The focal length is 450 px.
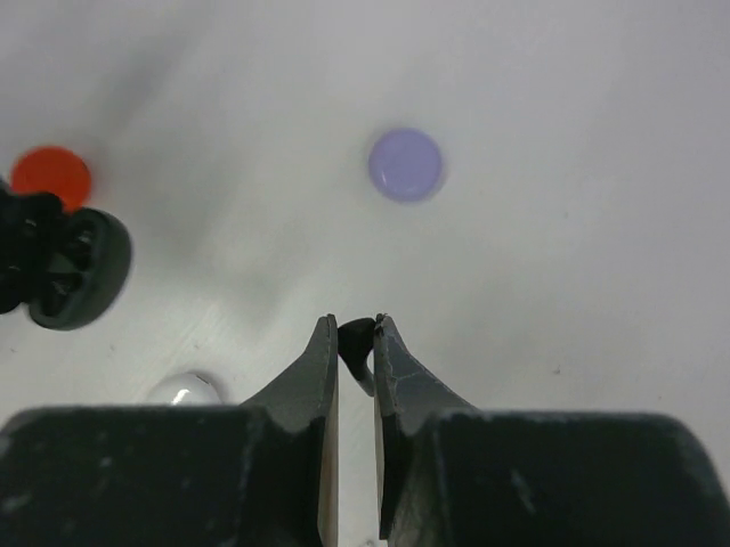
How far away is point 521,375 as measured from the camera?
11.67 inches

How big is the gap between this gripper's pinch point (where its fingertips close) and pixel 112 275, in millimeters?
102

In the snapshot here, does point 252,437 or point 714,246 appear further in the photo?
point 714,246

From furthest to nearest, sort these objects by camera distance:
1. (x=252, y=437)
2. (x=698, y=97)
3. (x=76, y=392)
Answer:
(x=698, y=97) → (x=76, y=392) → (x=252, y=437)

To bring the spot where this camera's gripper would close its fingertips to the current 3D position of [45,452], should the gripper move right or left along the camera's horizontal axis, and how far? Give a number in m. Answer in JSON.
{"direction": "left", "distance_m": 0.022}

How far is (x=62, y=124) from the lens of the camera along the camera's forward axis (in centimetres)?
31.3

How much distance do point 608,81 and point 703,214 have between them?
115 mm

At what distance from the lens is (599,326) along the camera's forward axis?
30.0 centimetres

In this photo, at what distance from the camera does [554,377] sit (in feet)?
0.972

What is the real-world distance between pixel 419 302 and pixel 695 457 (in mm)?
269

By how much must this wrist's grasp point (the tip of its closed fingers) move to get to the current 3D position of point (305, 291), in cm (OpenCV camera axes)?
(-3.9, -0.6, 15.2)

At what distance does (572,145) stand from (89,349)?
361mm

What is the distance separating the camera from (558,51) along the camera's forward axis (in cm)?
31.9

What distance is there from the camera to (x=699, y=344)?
0.299m

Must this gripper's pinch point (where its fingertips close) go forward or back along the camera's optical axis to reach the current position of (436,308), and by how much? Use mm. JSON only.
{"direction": "forward", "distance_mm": 151}

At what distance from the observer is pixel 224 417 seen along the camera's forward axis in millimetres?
34

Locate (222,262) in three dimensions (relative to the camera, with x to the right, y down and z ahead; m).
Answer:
(-0.097, -0.008, 0.304)

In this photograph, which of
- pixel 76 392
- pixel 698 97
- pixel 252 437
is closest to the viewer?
pixel 252 437

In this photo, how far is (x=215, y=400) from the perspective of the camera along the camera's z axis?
0.928ft

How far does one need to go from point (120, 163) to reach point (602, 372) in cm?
36.2

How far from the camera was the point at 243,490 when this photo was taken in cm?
3.5

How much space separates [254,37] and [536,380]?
1.022ft

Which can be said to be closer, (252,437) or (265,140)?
(252,437)

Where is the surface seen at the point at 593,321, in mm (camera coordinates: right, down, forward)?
(155, 32, 300)

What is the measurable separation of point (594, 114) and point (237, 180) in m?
0.257

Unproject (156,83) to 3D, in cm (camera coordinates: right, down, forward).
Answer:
(-14.9, -13.7, 31.6)

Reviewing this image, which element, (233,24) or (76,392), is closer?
(76,392)
